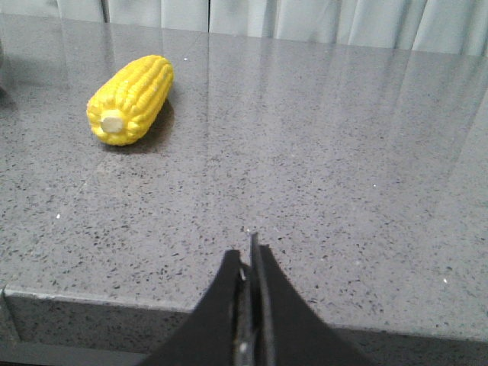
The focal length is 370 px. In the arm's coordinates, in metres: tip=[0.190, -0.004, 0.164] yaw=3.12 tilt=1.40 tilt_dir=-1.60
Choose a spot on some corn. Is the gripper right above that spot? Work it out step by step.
Corn: pixel (124, 107)
Spot straight below the gripper: below the image
Error right in the image ≈ -0.091 m
Error up in the image ≈ 0.184 m
Image right, in the arm's axes = (cos(yaw), sin(yaw)) = (cos(3.12), sin(3.12)) = (-1.000, 0.022)
Image up, in the arm's axes = (-sin(yaw), cos(yaw)) = (-0.022, -1.000)
Move = error right · image right + error up · image up = -0.091 · (-1.000, 0.022) + 0.184 · (-0.022, -1.000) = (0.087, -0.186) m
Target = tip + move = (0.190, -0.004) + (0.087, -0.186) = (0.277, -0.190) m
Length of the move = √(0.087² + (-0.186)²) = 0.205 m
Lined up (within 0.02 m)? 0.205 ≥ 0.02, so no
